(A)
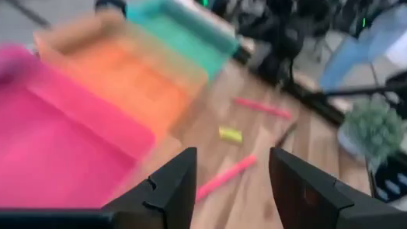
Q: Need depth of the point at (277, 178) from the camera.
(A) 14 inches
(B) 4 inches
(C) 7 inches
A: (B) 4 inches
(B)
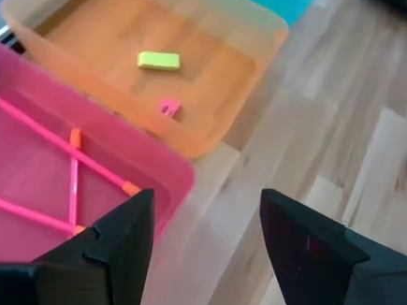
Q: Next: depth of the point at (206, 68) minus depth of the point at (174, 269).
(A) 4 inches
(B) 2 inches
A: (A) 4 inches
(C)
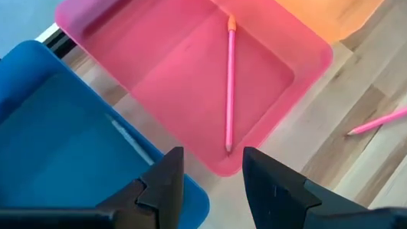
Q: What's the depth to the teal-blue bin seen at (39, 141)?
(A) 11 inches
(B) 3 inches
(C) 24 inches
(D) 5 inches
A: (A) 11 inches
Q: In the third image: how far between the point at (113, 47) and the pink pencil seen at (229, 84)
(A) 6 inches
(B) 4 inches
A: (A) 6 inches
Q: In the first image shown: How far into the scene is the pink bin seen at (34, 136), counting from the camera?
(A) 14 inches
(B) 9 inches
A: (A) 14 inches
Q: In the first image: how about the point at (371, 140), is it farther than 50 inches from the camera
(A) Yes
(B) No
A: (B) No
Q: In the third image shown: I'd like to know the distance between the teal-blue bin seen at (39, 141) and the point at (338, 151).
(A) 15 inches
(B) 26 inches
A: (A) 15 inches
